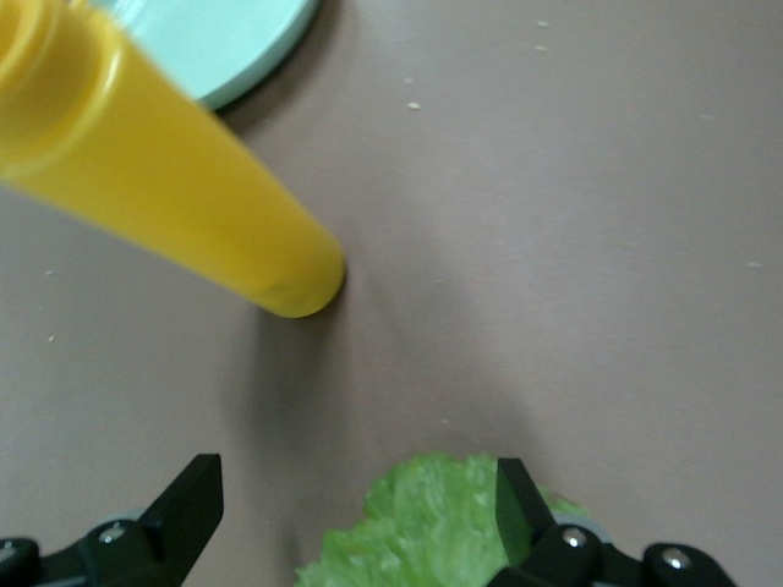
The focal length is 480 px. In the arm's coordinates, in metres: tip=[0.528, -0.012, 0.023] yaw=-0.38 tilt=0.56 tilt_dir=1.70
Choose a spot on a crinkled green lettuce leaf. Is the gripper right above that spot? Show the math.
Crinkled green lettuce leaf: pixel (425, 532)
Spot straight below the gripper: (388, 468)
Offset right in the picture ~ 0.016 m
Offset up in the picture ~ -0.023 m
Picture right, in the arm's axes = (cos(yaw), sin(yaw)) = (cos(-0.38), sin(-0.38)) = (0.929, -0.371)
Picture up, in the arm's axes = (-sin(yaw), cos(yaw)) = (0.371, 0.929)
Move = offset right * picture right + offset up * picture up = 0.016 * (0.929, -0.371) + (-0.023) * (0.371, 0.929) = (0.006, -0.027) m
New position = tip + move = (0.528, -0.012) + (0.006, -0.027) = (0.534, -0.039) m
Distance to move = sqrt(0.006**2 + (-0.027)**2) = 0.028 m
Lined up (within 0.02 m)? 0.028 >= 0.02, so no
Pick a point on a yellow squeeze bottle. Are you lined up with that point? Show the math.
Yellow squeeze bottle: pixel (104, 141)
Spot straight below the gripper: (388, 468)
Offset right in the picture ~ -0.028 m
Offset up in the picture ~ 0.071 m
Picture right, in the arm's axes = (cos(yaw), sin(yaw)) = (cos(-0.38), sin(-0.38)) = (0.929, -0.371)
Picture up, in the arm's axes = (-sin(yaw), cos(yaw)) = (0.371, 0.929)
Move = offset right * picture right + offset up * picture up = -0.028 * (0.929, -0.371) + 0.071 * (0.371, 0.929) = (0.000, 0.076) m
New position = tip + move = (0.528, -0.012) + (0.000, 0.076) = (0.528, 0.064) m
Distance to move = sqrt(0.000**2 + 0.076**2) = 0.076 m
Lined up (within 0.02 m)? 0.076 >= 0.02, so no
